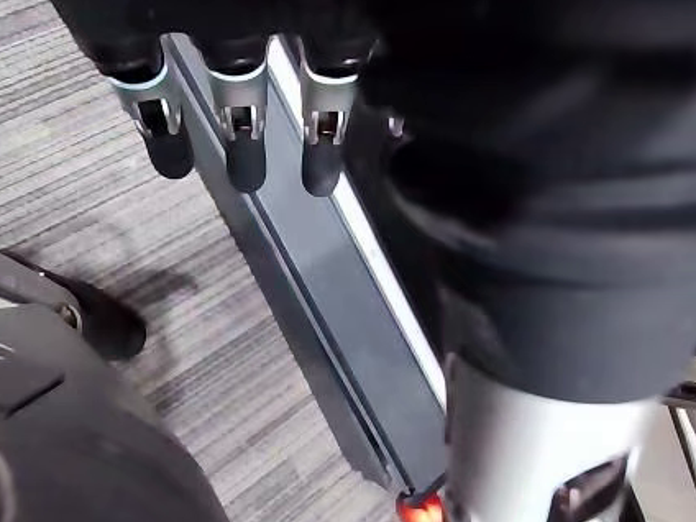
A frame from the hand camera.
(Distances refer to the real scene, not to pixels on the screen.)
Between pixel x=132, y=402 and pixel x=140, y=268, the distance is 0.418 m.
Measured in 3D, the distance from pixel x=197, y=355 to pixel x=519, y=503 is 0.535 m.
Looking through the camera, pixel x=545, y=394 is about 0.080 m away.
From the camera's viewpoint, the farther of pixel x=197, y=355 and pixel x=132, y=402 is pixel x=197, y=355.
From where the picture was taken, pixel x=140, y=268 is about 0.559 m away.
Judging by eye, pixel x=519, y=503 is 0.093 m from the camera.
